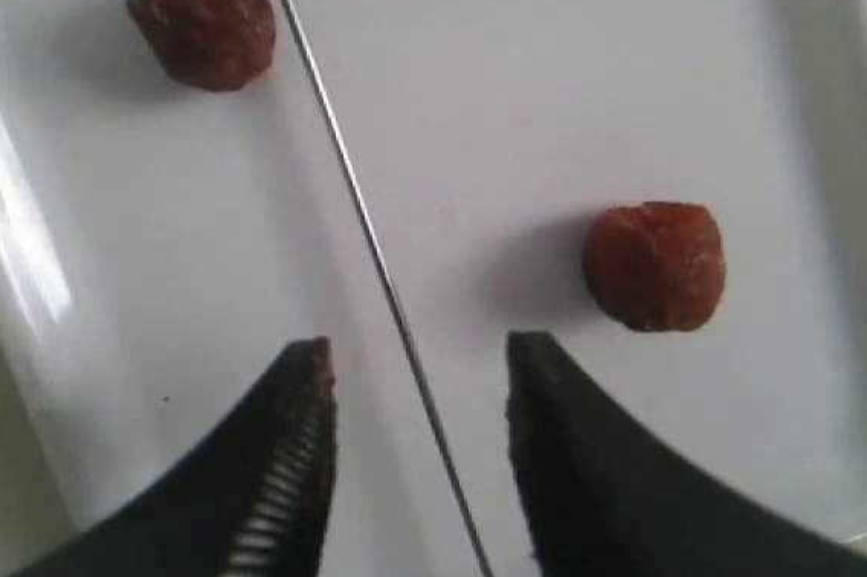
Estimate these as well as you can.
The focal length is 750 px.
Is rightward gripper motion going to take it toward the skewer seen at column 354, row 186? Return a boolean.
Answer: False
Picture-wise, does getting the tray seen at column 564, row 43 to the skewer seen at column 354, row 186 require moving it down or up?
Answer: Down.
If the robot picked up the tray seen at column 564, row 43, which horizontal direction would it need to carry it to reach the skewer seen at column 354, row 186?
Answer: Left.
